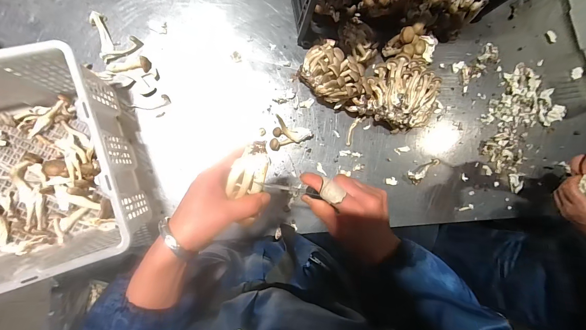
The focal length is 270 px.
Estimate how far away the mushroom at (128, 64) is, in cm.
56.7
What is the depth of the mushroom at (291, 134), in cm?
61.3
